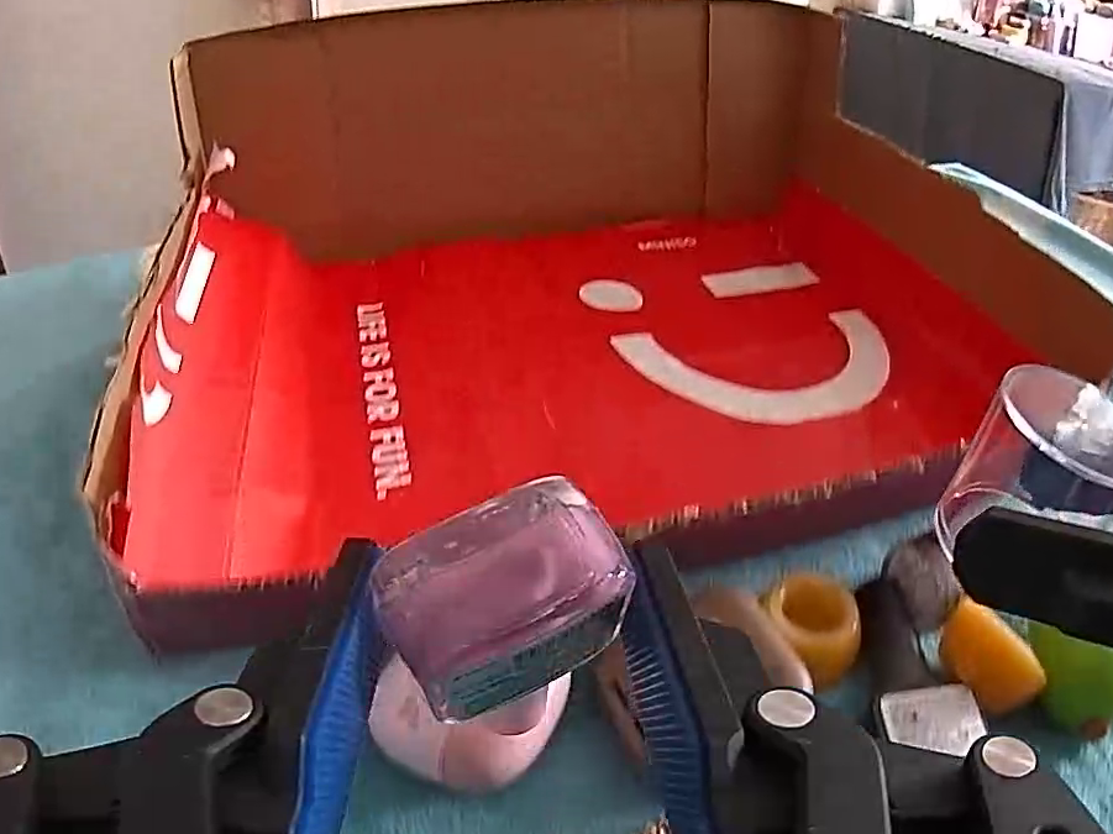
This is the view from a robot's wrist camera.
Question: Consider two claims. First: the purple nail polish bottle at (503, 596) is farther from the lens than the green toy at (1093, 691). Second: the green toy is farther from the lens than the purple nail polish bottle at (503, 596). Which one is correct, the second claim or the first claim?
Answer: The second claim

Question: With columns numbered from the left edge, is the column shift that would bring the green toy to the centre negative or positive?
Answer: Negative

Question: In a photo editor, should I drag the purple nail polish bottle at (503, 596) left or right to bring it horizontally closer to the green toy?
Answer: Right

